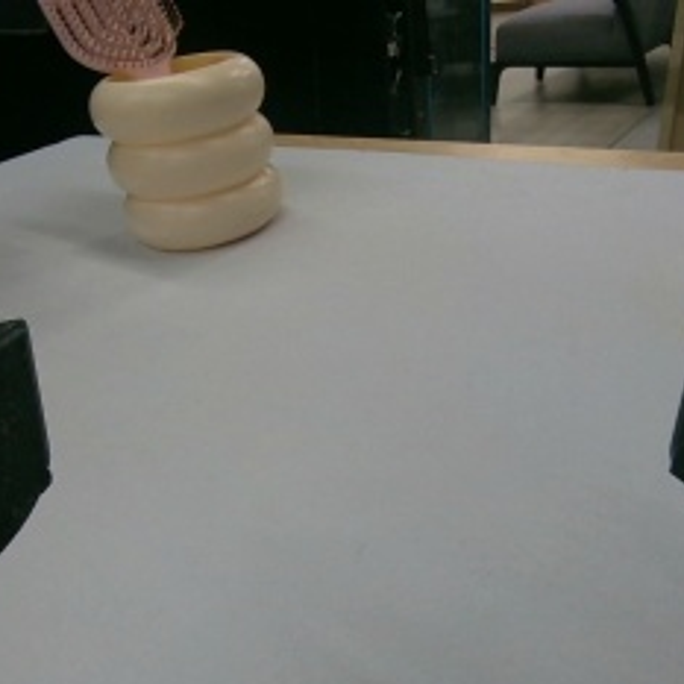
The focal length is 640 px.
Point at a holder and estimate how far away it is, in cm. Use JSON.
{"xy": [189, 145], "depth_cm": 35.6}
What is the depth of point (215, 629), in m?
0.167
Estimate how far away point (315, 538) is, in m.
0.188
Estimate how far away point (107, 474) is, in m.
0.227
